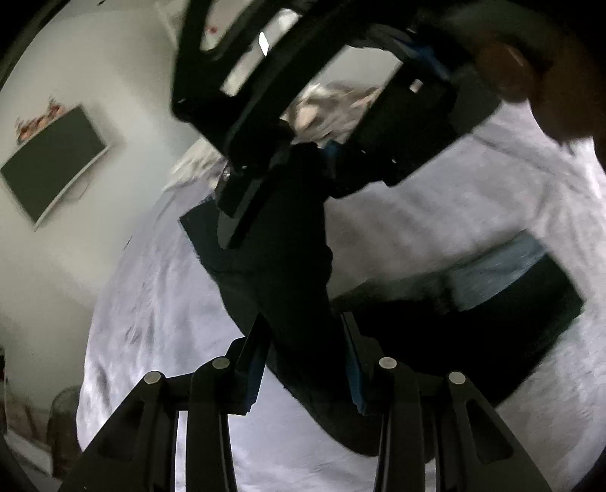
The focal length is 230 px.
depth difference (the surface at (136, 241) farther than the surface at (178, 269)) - 13.8 cm
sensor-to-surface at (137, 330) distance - 35.7 cm
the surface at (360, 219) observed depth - 37.8 cm
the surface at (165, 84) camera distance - 133.5 cm
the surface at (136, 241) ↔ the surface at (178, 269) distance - 29.2 cm
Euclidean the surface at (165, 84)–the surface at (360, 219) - 217.7 cm
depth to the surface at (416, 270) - 29.3 cm
